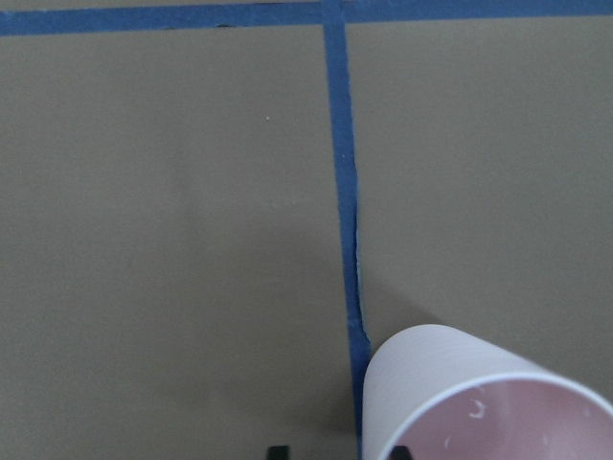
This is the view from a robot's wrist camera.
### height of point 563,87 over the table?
0.0 centimeters

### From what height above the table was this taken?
19.5 centimeters

